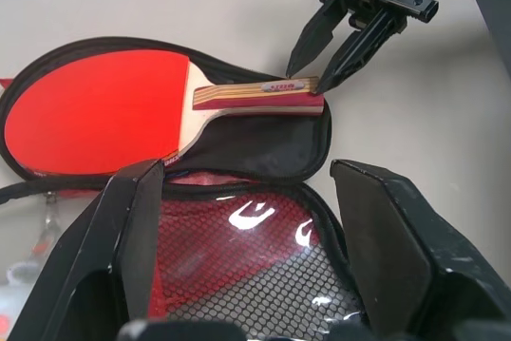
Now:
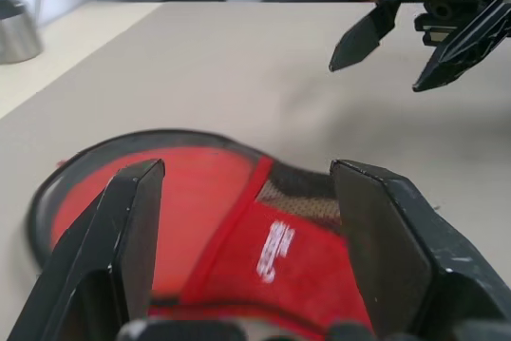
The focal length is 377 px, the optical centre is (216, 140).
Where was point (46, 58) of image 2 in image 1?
out of view
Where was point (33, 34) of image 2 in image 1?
out of view
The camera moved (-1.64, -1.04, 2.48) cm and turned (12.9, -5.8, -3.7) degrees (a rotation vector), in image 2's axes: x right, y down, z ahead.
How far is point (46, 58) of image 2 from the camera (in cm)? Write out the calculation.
In image 1: out of view, so can't triangulate
Estimated depth ≈ 58.8 cm
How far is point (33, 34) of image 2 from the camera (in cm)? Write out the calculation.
In image 1: out of view, so can't triangulate
Estimated depth ≈ 59.9 cm
